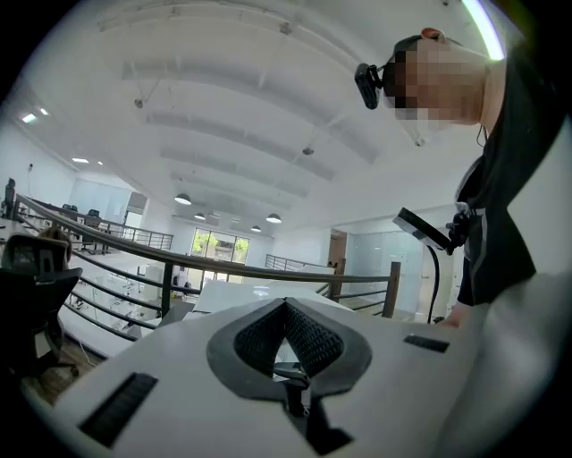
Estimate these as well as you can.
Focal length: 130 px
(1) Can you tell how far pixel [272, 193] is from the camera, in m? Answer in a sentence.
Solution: Pixel [272, 193] is at a depth of 5.645 m.
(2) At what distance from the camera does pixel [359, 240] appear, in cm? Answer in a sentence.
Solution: The z-distance from the camera to pixel [359, 240] is 498.1 cm.
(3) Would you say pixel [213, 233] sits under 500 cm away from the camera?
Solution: Nope.
